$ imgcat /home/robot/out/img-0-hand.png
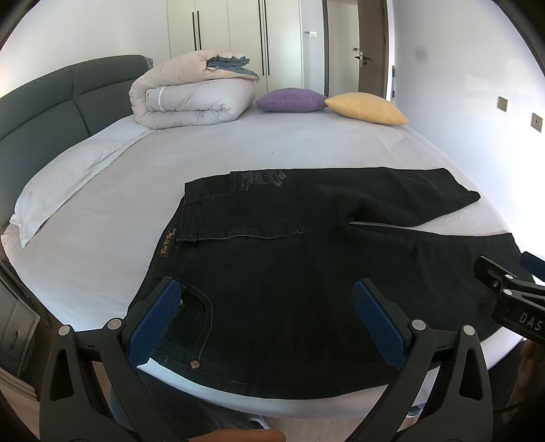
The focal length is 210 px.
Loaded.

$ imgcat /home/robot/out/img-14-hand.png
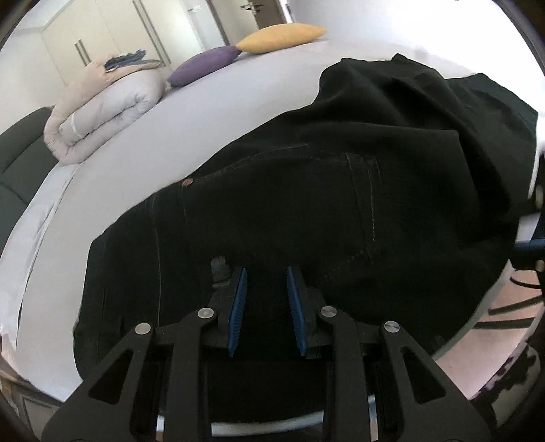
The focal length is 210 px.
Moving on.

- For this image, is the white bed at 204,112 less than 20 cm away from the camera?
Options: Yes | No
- No
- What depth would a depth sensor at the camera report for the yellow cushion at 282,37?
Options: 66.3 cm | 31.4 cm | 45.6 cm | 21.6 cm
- 66.3 cm
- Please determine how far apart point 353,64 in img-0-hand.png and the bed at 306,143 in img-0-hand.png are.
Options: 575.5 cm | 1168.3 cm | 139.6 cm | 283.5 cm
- 283.5 cm
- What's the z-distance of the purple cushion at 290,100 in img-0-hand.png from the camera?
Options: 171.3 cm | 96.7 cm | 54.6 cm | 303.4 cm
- 96.7 cm
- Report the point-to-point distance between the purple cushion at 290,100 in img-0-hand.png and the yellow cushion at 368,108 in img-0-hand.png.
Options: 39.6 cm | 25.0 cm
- 39.6 cm
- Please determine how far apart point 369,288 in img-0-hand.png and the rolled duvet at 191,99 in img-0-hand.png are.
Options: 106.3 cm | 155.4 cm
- 106.3 cm
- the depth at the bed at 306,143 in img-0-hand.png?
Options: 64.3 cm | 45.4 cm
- 64.3 cm
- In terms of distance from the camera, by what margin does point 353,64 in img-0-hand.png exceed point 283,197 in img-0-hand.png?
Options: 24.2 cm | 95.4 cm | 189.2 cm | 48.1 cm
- 189.2 cm
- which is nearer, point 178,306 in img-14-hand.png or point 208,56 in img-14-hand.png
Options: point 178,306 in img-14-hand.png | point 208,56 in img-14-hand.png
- point 178,306 in img-14-hand.png
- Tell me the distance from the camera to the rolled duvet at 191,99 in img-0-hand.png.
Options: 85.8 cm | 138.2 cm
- 85.8 cm
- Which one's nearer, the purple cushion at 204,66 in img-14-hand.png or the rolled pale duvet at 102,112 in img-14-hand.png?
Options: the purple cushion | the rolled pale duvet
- the rolled pale duvet
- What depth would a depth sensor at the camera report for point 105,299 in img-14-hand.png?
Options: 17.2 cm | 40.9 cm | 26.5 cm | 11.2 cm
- 11.2 cm
